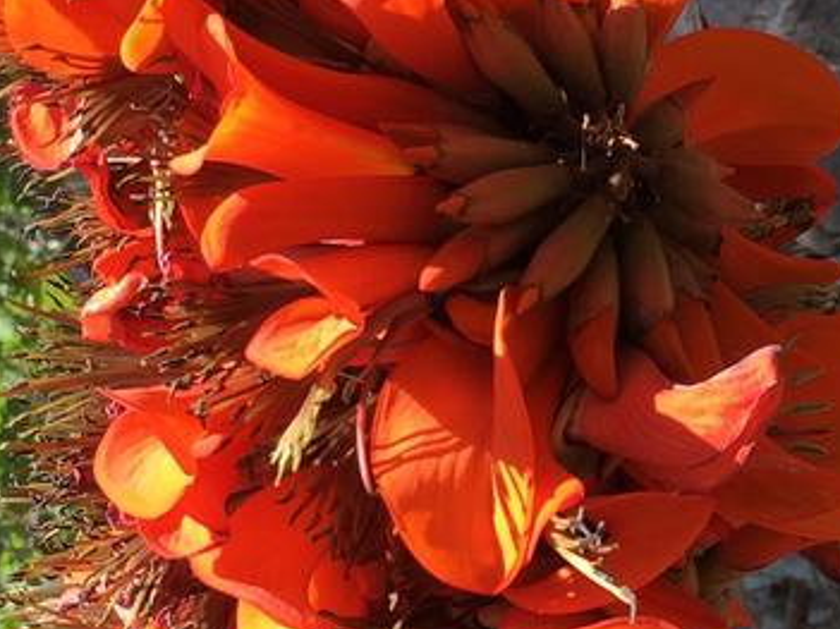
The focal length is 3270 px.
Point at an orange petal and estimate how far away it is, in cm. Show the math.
Position in the image: (458, 462)
Edges: (429, 326), (487, 591)
Size in the image = sqrt((487 - 429)**2 + (591 - 326)**2) = 271 px
True size ~ 4.0 cm
Depth = focal length * true size / size in the image = 3270 * 4.0 / 271 = 48.3 cm
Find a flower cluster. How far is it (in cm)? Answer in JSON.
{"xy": [400, 352], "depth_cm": 49.5}
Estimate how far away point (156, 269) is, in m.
0.512
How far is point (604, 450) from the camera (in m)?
0.498
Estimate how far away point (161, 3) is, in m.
0.490
